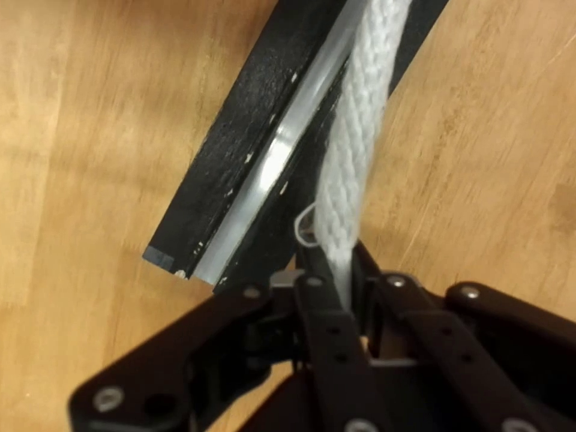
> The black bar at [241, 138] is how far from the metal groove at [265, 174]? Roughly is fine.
2 cm
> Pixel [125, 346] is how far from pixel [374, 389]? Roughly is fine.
26 cm
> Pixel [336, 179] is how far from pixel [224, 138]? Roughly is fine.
8 cm
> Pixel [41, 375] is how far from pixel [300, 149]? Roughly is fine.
24 cm
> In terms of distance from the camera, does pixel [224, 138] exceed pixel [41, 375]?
no
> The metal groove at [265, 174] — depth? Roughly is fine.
22 cm
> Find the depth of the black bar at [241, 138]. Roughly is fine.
22 cm
